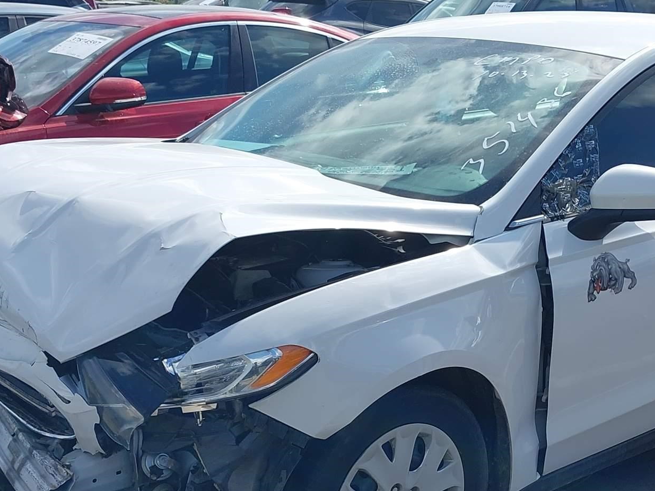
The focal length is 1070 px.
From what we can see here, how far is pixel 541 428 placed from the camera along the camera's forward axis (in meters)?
3.53

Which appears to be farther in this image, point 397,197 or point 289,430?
point 397,197

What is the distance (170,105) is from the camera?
278 inches

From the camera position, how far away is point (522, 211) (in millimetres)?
3497

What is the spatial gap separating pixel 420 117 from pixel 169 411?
64.6 inches

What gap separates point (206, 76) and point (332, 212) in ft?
14.0

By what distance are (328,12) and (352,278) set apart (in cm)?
1163

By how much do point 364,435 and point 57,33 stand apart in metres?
5.21

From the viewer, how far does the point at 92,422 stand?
285 cm

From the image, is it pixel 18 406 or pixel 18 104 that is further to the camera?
pixel 18 104

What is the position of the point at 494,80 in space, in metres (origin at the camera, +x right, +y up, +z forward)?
(0.62, 0.60, 3.99)

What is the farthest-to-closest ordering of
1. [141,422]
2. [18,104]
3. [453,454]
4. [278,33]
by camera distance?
[278,33] → [18,104] → [453,454] → [141,422]

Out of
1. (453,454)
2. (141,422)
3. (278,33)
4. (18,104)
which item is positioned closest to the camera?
(141,422)

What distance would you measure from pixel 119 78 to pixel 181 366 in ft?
13.1

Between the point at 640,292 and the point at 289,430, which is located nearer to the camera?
the point at 289,430

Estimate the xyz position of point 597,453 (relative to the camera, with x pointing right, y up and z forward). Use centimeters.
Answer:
(98, -75, 381)

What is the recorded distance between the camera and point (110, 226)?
10.3 ft

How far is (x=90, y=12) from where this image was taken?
7.83m

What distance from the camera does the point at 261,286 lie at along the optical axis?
3.30m

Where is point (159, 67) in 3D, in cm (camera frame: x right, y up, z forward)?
(-107, 114, 712)

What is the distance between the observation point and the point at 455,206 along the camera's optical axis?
11.3 feet

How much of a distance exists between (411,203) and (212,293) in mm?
696

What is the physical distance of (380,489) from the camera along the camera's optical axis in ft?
10.3
